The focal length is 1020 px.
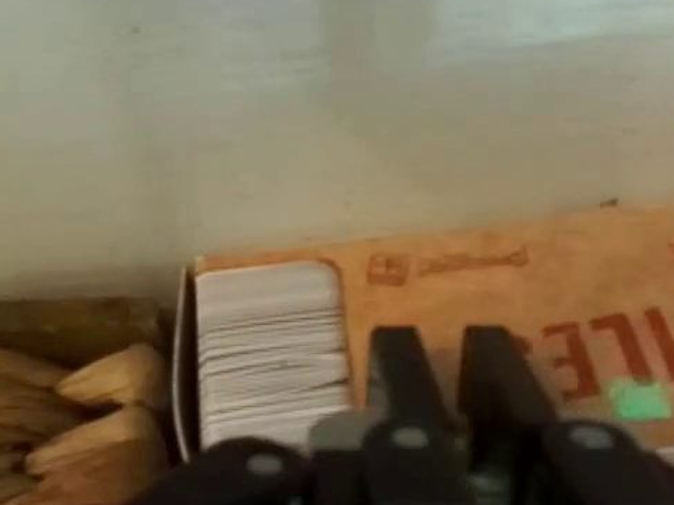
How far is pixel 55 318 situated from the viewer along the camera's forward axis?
20.2 centimetres

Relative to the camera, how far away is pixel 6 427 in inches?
7.49

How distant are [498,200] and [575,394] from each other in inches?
1.67

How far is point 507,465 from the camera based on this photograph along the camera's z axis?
0.140 m

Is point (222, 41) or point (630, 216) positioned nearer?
point (222, 41)

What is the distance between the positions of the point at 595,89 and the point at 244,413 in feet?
0.276

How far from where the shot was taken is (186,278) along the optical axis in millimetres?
209

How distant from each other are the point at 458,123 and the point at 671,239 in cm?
4.8

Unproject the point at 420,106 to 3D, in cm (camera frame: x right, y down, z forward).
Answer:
(1.4, -2.6, 18.3)

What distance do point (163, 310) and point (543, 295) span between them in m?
0.080

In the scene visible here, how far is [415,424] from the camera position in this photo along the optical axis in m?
0.130

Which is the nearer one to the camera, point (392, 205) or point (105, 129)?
point (105, 129)

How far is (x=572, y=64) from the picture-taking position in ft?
0.587

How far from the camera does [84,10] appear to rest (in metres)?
0.160

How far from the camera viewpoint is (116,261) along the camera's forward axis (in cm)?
20.7

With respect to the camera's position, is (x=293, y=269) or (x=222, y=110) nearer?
(x=222, y=110)

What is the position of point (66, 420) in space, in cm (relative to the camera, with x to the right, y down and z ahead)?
(-5.3, 3.3, 19.4)

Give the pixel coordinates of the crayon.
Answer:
(490, 484)
